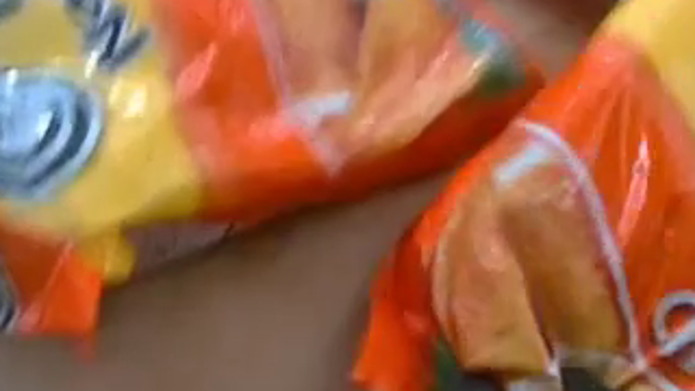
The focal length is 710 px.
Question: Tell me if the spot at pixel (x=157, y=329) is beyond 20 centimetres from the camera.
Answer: No.

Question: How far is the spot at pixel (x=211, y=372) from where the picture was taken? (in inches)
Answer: 4.5 inches.

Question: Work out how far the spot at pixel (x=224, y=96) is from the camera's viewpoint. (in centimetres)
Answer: 10.8 centimetres.

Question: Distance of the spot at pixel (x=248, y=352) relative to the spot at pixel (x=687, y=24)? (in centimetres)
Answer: 9.8 centimetres.

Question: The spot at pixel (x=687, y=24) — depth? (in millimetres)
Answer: 126 millimetres.

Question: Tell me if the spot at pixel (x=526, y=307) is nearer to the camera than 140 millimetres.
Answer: Yes.

